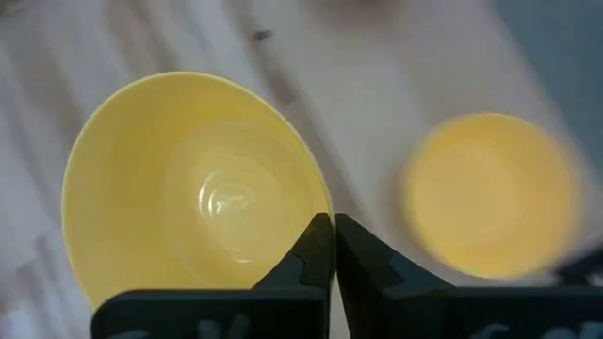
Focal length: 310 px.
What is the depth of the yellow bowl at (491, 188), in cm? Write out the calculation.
Actual size ≈ 11.7 cm
Opposite edges: (490, 114), (490, 277)
Apparent size = 277 - 114 = 163 px
Depth = focal length * actual size / apparent size = 310 * 11.7 / 163 = 22.3 cm
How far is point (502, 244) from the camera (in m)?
0.220
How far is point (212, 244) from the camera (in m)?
0.153
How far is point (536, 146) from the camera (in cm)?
22.3
